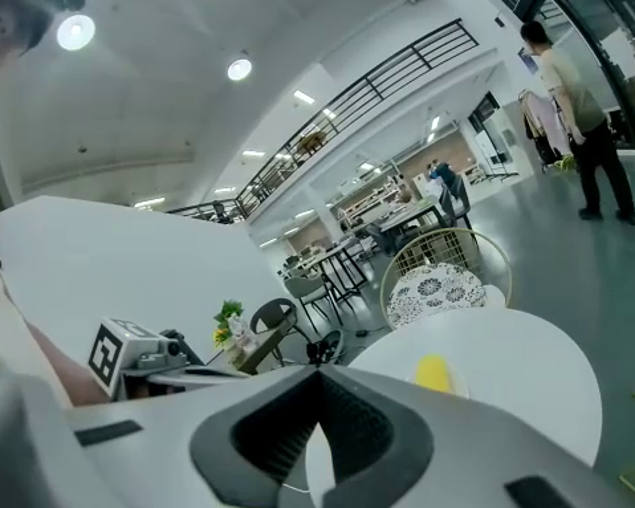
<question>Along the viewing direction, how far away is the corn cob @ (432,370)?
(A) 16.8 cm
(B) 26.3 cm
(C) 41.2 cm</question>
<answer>(B) 26.3 cm</answer>
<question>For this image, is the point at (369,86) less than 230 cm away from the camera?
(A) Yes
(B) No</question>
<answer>(B) No</answer>
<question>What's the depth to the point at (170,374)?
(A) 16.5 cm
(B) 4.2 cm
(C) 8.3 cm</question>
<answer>(A) 16.5 cm</answer>
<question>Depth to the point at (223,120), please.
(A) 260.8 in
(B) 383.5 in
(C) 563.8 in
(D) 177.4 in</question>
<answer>(D) 177.4 in</answer>
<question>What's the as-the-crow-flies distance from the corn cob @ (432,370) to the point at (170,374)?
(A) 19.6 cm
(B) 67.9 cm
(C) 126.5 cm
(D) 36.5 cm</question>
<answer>(D) 36.5 cm</answer>
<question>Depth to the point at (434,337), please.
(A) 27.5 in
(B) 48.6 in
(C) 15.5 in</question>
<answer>(C) 15.5 in</answer>
